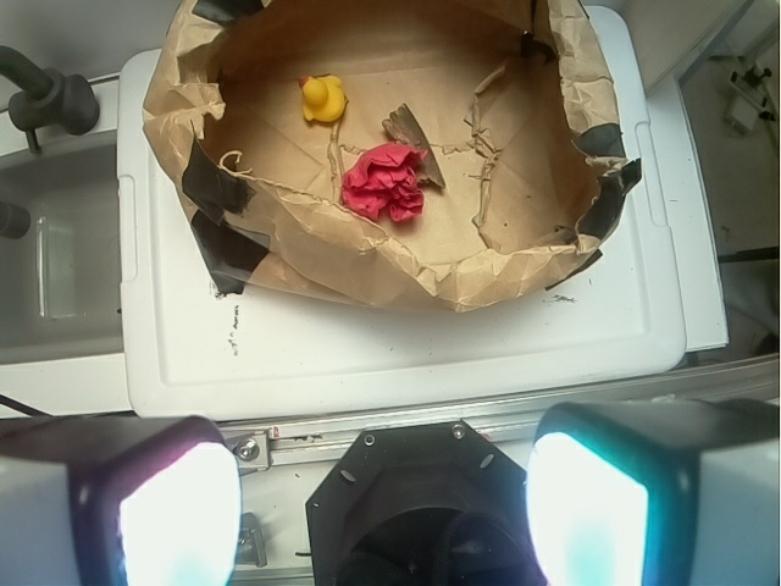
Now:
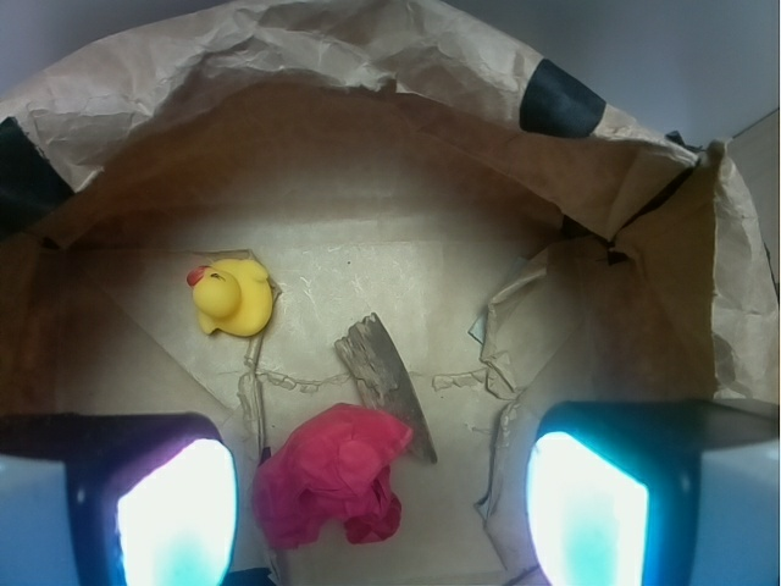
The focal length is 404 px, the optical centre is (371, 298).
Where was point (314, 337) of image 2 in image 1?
[369, 125]
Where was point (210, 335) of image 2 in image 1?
[309, 124]
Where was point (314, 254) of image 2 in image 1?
[367, 78]
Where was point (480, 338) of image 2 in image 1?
[471, 123]
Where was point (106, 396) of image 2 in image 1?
[250, 162]
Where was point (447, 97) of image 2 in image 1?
out of view
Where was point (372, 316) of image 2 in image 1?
[403, 105]
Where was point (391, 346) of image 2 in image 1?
[415, 122]
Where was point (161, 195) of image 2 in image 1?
[278, 46]
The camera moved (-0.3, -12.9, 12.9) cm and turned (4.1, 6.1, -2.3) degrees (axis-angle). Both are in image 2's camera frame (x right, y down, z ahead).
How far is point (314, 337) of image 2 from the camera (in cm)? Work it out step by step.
Same point in image 1: (369, 125)
Lens distortion: small
With the camera's turn undone = (369, 125) rotated by (-4.1, -6.1, 2.3) degrees = (333, 157)
Disparity in y = 157 − 337 = -180 px
Pixels from centre = 157 − 298 = -141 px
Depth = (focal length × move down − pixels from centre × move ahead) ÷ disparity = (404 × (-12.9) − (-141) × 12.9) ÷ (-180) = (-5211.6 − (-1818.9)) ÷ (-180) = -3392.7 ÷ (-180) = 18.8 cm
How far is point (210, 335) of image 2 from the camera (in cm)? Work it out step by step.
Same point in image 1: (309, 124)
Lens distortion: small
With the camera's turn undone = (309, 124) rotated by (-4.1, -6.1, 2.3) degrees = (273, 151)
Disparity in y = 151 − 335 = -184 px
Pixels from centre = 151 − 298 = -147 px
Depth = (focal length × move down − pixels from centre × move ahead) ÷ disparity = (404 × (-12.9) − (-147) × 12.9) ÷ (-184) = (-5211.6 − (-1896.3)) ÷ (-184) = -3315.3 ÷ (-184) = 18.0 cm
